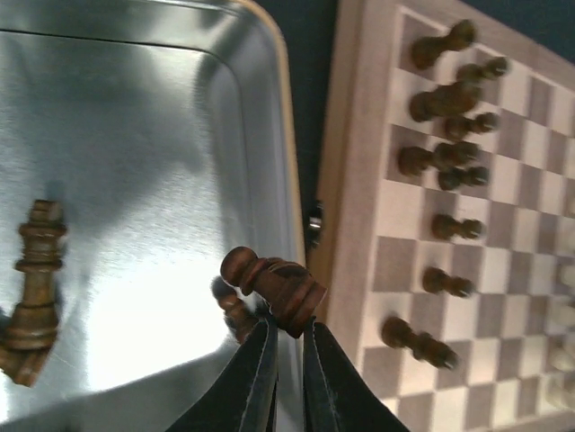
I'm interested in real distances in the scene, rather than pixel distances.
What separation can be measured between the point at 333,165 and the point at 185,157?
0.076 metres

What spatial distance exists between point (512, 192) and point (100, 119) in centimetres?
25.1

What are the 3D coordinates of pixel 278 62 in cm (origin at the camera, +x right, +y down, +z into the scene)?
(-0.4, -5.6, 12.7)

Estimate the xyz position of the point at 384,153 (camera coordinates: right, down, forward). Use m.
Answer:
(0.052, -0.035, 0.189)

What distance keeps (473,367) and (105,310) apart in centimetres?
22.4

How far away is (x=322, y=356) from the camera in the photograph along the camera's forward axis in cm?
6.9

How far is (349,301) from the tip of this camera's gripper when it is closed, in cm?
9.5

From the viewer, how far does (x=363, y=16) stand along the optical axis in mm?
180

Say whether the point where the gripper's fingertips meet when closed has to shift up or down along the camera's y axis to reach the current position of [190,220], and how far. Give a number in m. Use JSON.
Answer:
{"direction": "up", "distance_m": 0.032}

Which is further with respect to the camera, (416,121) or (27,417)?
(416,121)

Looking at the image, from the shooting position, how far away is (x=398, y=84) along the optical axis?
7.51 inches

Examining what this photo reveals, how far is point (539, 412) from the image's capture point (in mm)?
268

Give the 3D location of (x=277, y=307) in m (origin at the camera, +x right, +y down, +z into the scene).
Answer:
(-0.003, 0.023, 0.090)

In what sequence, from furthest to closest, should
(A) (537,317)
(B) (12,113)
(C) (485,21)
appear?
(A) (537,317) > (C) (485,21) > (B) (12,113)

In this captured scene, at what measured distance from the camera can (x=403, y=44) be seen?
0.191 m

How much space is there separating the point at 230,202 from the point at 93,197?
0.060 m

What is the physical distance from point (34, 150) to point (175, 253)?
70mm

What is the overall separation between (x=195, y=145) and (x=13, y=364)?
11.1cm

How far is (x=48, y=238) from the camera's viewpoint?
13.0 cm

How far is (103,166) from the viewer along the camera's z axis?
0.491 feet

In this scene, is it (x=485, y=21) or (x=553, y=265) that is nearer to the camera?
(x=485, y=21)

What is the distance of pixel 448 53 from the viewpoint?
20.6 centimetres

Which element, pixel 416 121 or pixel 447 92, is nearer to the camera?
pixel 447 92

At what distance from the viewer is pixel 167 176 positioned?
0.161m

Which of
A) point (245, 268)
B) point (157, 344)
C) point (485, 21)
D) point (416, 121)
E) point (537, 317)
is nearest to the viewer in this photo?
point (245, 268)

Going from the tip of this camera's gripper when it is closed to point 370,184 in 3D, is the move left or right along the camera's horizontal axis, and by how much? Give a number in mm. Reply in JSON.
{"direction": "right", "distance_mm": 42}

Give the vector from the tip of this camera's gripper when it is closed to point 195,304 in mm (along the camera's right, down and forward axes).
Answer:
(-46, 8, 74)
